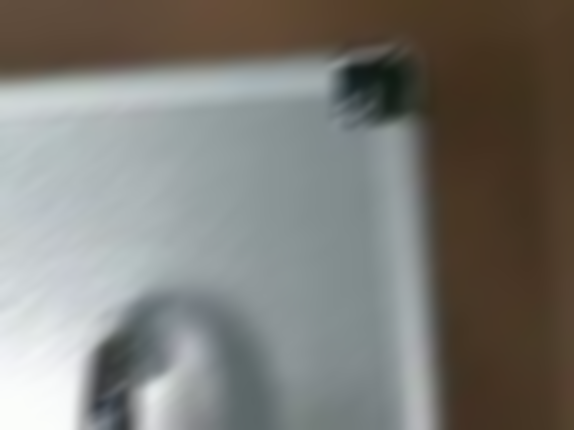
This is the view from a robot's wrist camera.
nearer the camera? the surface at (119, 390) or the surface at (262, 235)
The surface at (119, 390)
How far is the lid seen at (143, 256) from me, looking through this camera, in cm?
18.7 centimetres
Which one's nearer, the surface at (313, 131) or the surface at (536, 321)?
The surface at (313, 131)
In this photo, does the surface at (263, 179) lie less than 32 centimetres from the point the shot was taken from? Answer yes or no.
Yes
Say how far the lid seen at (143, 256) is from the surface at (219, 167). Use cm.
3.0 centimetres
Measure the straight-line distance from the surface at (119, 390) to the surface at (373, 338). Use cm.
6.8 centimetres
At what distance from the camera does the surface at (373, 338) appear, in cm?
18.7 centimetres
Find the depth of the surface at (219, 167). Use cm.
19.2 centimetres
